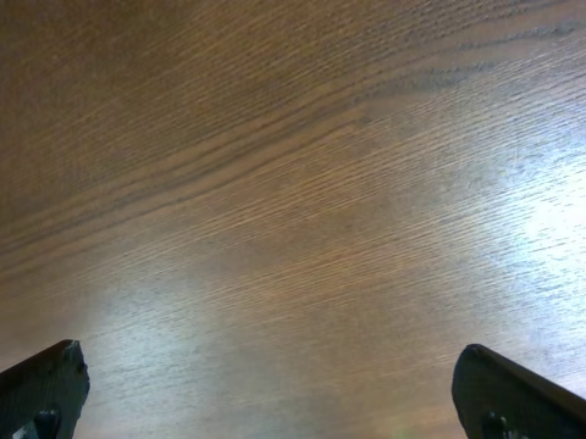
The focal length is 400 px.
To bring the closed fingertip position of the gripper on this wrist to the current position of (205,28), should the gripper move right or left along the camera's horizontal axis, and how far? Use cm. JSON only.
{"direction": "left", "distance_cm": 3.8}

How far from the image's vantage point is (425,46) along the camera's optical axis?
19.4cm

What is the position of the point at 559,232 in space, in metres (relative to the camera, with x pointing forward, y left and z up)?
(0.233, -0.151, -0.007)

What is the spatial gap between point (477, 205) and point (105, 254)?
0.778ft

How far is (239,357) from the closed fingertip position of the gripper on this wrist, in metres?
0.22

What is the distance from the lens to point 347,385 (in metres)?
0.30

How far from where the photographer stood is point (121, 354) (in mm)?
307

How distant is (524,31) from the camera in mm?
188

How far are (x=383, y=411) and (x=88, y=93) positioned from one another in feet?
1.00

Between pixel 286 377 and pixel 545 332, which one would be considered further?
pixel 286 377

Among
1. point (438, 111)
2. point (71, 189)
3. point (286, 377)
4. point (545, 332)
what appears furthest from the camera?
point (286, 377)

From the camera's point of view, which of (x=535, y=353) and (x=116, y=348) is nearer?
(x=535, y=353)

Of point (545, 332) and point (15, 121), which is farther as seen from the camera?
point (545, 332)

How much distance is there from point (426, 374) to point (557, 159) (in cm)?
16.8

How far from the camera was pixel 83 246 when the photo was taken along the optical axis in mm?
263

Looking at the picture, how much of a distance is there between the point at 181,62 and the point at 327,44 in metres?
0.08

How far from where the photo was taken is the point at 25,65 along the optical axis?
0.21 meters

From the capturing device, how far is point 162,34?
0.652 feet

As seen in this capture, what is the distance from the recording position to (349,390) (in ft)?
1.00

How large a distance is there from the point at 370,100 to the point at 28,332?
0.31m

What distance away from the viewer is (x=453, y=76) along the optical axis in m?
0.20

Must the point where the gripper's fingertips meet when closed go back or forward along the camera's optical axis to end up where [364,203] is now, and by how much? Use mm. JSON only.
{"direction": "forward", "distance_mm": 138}

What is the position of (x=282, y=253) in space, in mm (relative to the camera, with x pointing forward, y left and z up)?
(253, 7, -21)

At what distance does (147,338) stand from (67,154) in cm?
14.8

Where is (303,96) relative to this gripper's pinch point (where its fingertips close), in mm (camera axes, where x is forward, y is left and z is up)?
(114, -11, 99)

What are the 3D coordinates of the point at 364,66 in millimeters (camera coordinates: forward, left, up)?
(200, -35, 77)

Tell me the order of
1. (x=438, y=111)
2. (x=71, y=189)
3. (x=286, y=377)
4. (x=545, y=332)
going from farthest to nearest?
1. (x=286, y=377)
2. (x=545, y=332)
3. (x=71, y=189)
4. (x=438, y=111)
